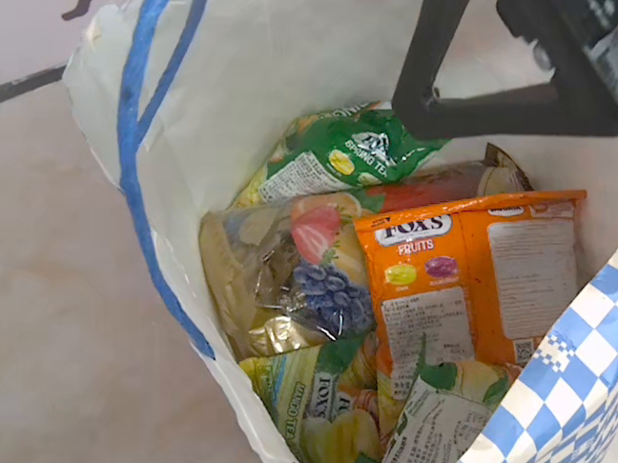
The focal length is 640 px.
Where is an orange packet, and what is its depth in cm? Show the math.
Pixel: (470, 265)
Edges: (377, 307), (578, 277)
Apparent size = sqrt((578 - 377)**2 + (307 - 277)**2) = 203 px
Actual size ~ 11.7 cm
Distance = focal length * actual size / apparent size = 640 * 11.7 / 203 = 36.9 cm
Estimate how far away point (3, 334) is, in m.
0.495
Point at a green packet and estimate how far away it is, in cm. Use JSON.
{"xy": [342, 150], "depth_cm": 39.7}
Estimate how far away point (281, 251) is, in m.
0.394
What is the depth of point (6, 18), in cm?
59.9
